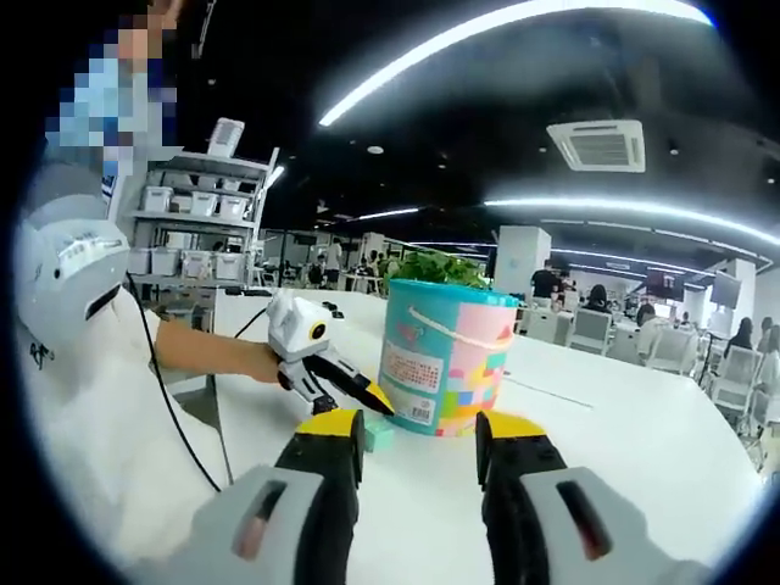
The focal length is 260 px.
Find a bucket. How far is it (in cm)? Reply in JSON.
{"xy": [447, 332], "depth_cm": 30.2}
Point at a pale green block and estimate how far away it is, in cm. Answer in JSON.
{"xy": [380, 432], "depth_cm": 27.3}
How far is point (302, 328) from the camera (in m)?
0.280
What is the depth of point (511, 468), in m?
0.061
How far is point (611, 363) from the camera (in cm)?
75.0
